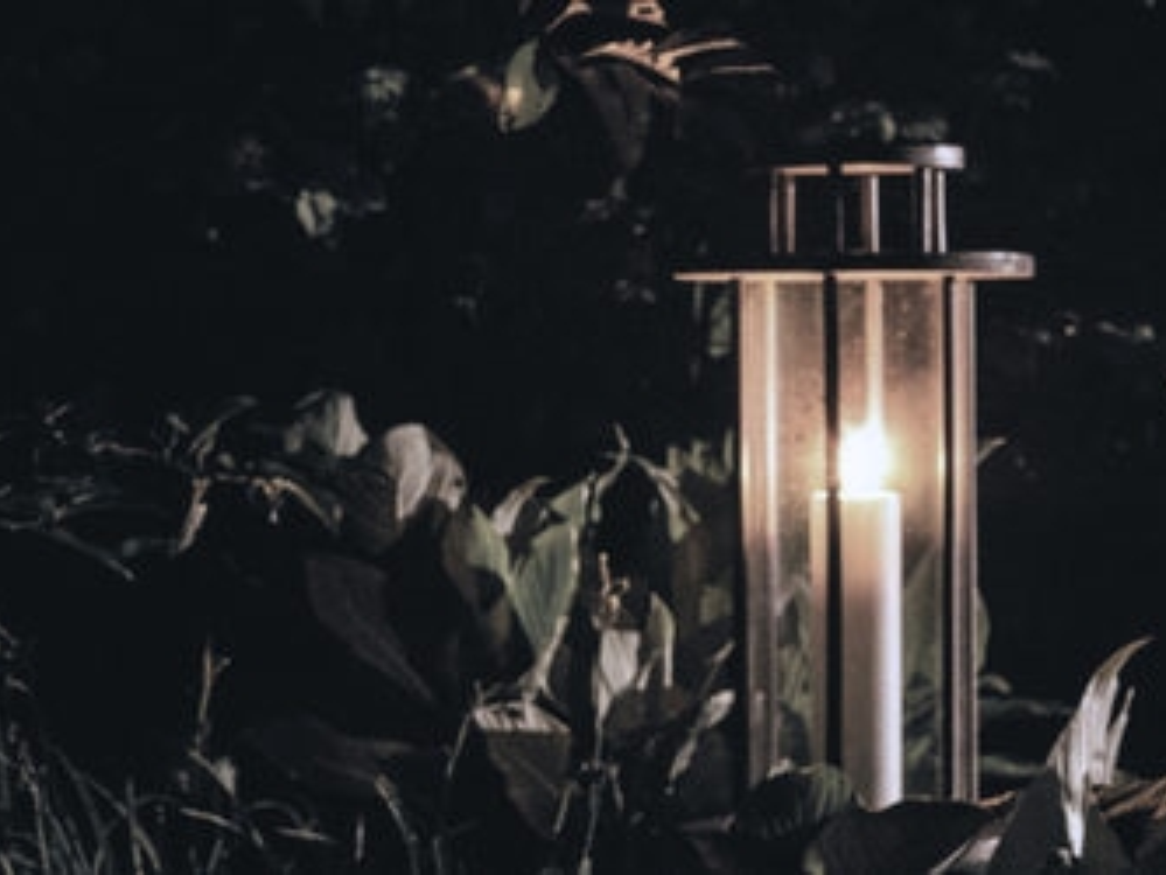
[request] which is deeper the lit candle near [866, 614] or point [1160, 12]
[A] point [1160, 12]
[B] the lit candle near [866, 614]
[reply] A
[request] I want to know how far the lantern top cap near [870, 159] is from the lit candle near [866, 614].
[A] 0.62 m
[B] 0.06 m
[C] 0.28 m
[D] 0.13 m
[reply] C
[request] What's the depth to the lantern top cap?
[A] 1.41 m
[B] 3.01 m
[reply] A
